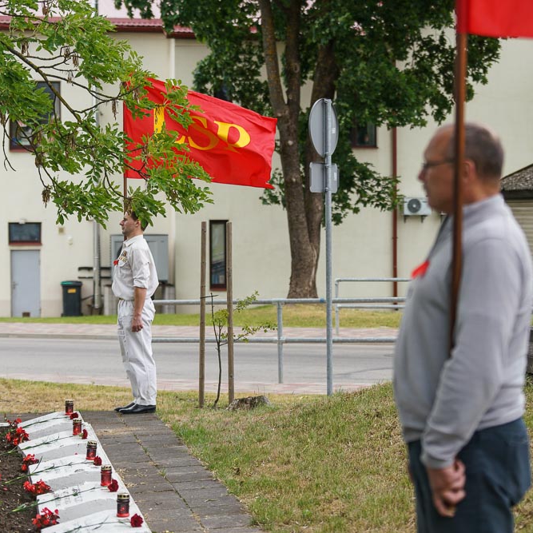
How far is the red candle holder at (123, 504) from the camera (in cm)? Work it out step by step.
Edges: (123, 493), (123, 517)
Physical size ≈ 13.8 cm
Size in the image = 517 - 493 = 24 px
Focal length ≈ 970 px
Depth = focal length × physical size / size in the image = 970 × 13.8 / 24 = 557.8 cm
